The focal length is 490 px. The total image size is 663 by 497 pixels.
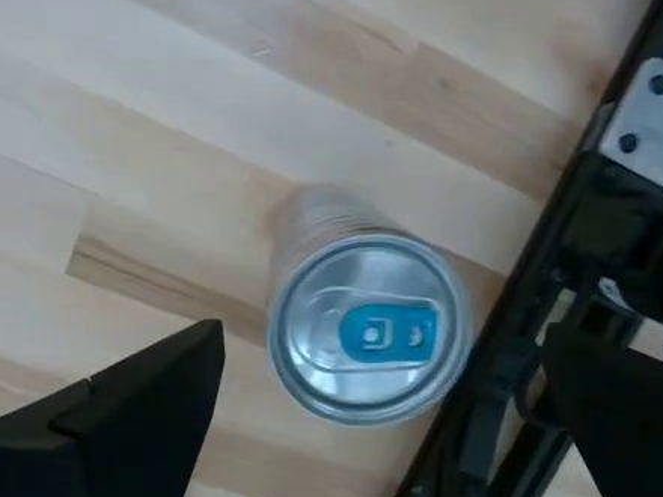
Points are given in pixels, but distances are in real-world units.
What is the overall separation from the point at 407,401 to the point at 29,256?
19.8cm

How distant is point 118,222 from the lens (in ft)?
0.761

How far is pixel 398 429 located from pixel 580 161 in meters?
0.170

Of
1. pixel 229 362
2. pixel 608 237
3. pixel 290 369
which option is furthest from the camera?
pixel 229 362

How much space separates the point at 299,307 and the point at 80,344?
0.176 meters

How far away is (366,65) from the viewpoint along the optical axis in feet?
0.732

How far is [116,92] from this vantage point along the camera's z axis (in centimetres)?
21.7

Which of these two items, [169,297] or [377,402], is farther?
[169,297]

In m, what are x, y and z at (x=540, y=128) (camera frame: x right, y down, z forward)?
(0.101, -0.058, 0.234)

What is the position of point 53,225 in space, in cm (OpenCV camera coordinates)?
(-12.9, -1.1, 23.0)

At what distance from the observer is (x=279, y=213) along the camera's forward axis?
0.774ft

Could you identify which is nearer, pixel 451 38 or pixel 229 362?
pixel 451 38

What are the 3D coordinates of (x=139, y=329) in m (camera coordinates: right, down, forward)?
(-0.096, 0.040, 0.246)

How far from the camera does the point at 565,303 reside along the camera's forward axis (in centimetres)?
24.2

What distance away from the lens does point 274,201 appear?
0.770 feet

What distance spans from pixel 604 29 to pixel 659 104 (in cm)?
4.6

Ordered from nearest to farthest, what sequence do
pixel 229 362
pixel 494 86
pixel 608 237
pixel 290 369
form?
1. pixel 290 369
2. pixel 608 237
3. pixel 494 86
4. pixel 229 362

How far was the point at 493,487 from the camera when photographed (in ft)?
0.885

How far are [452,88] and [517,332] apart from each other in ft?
0.397

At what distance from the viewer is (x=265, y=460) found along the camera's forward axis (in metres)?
0.271

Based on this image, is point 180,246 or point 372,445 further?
point 372,445

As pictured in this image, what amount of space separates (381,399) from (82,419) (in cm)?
7.7

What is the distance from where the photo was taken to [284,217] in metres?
0.236
